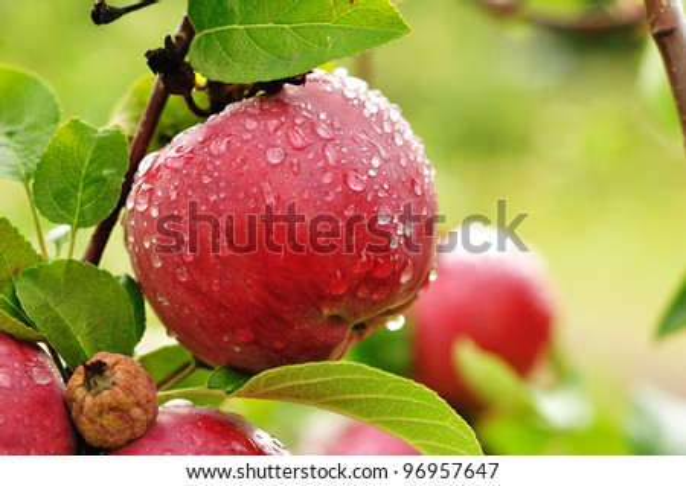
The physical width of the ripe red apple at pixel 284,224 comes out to 7.9 cm.
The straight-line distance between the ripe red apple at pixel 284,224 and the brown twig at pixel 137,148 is 5.2 cm.
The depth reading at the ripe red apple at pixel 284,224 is 43.9 cm.
